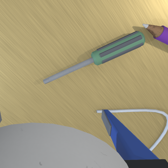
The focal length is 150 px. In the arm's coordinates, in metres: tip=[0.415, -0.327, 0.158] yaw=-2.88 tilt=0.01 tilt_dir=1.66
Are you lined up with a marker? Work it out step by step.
Marker: pixel (162, 34)
Spot straight below the gripper: (57, 68)
Offset right in the picture ≈ 0.146 m
Offset up in the picture ≈ 0.051 m
Picture right, in the arm's axes = (cos(yaw), sin(yaw)) = (cos(-2.88), sin(-2.88)) = (-0.966, -0.259)
Picture up, in the arm's axes = (-sin(yaw), cos(yaw)) = (0.259, -0.966)
Move = offset right × picture right + offset up × picture up = 0.146 × (-0.966, -0.259) + 0.051 × (0.259, -0.966) = (-0.128, -0.087) m
New position = tip + move = (0.415, -0.327) + (-0.128, -0.087) = (0.287, -0.414) m
Distance to move = √((-0.128)² + (-0.087)²) = 0.155 m
Lined up (within 0.02 m)? 0.155 ≥ 0.02, so no
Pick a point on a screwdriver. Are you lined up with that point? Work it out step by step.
Screwdriver: pixel (106, 53)
Spot straight below the gripper: (57, 68)
Offset right in the picture ≈ 0.070 m
Offset up in the picture ≈ 0.028 m
Picture right, in the arm's axes = (cos(yaw), sin(yaw)) = (cos(-2.88), sin(-2.88)) = (-0.966, -0.259)
Picture up, in the arm's axes = (-sin(yaw), cos(yaw)) = (0.259, -0.966)
Move = offset right × picture right + offset up × picture up = 0.070 × (-0.966, -0.259) + 0.028 × (0.259, -0.966) = (-0.060, -0.045) m
New position = tip + move = (0.415, -0.327) + (-0.060, -0.045) = (0.355, -0.372) m
Distance to move = √((-0.060)² + (-0.045)²) = 0.075 m
Lined up (within 0.02 m)? 0.075 ≥ 0.02, so no
